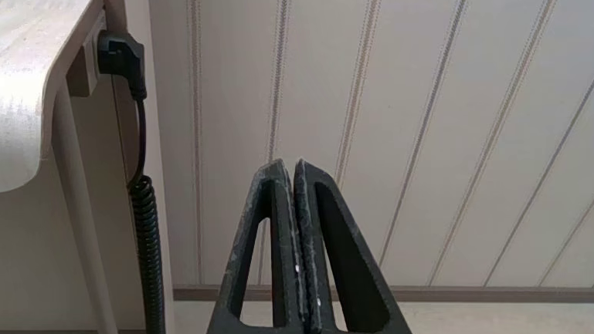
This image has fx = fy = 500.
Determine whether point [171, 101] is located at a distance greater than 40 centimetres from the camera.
Yes
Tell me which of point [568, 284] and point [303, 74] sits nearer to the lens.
Point [303, 74]
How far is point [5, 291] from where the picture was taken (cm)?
Approx. 91.8 centimetres
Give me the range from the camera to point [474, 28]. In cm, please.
Approx. 75.5 centimetres
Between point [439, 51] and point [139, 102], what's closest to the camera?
Point [139, 102]
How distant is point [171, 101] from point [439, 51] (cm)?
Approx. 41.6 centimetres
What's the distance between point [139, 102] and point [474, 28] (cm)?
Approx. 51.9 centimetres
